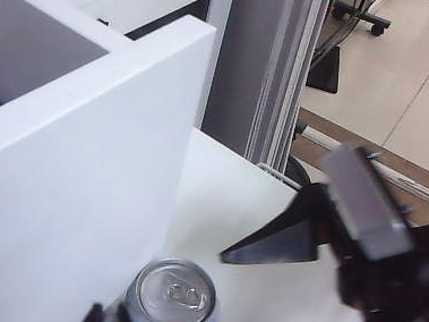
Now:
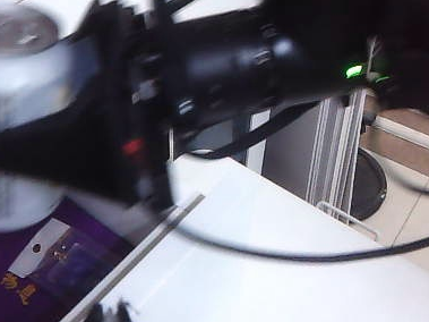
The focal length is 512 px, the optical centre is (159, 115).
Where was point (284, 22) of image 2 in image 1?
moved
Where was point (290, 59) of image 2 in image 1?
moved
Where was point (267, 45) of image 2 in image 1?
moved
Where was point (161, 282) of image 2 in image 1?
[82, 104]
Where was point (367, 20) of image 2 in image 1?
moved
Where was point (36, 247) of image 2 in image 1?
out of view
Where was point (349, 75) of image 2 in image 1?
moved
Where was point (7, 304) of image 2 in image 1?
out of view
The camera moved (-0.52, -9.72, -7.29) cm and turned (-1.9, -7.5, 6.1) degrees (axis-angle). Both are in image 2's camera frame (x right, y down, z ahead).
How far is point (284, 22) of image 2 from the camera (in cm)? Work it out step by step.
Match in image 1: it moved, so can't triangulate
Depth by eye ≈ 24.8 cm
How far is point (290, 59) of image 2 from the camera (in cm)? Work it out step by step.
Match in image 1: it moved, so can't triangulate
Depth by eye ≈ 25.1 cm
